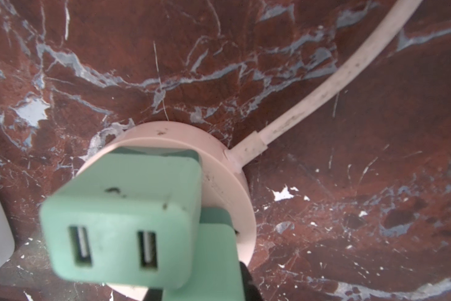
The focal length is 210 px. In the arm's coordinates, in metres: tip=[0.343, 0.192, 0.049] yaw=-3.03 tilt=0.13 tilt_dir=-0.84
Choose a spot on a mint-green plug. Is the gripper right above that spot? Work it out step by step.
Mint-green plug: pixel (215, 254)
Going straight down, the gripper lands at: (202, 208)
Offset right in the image ≈ 0.007 m
Offset up in the image ≈ 0.021 m (as if seen from straight overhead; perspective puts the point's pixel below the landing spot)
Image right, in the arm's axes = (cos(yaw), sin(yaw)) = (cos(-3.03), sin(-3.03)) = (-0.994, -0.111)
Image up, in the arm's axes = (-sin(yaw), cos(yaw)) = (0.111, -0.994)
Move = offset right × image right + offset up × image up = 0.007 × (-0.994, -0.111) + 0.021 × (0.111, -0.994) = (-0.005, -0.022) m
New position = tip + move = (0.343, 0.192) + (-0.005, -0.022) = (0.338, 0.170) m
Length of the move = √((-0.005)² + (-0.022)²) = 0.023 m
Lined up (within 0.02 m)? 0.023 ≥ 0.02, so no
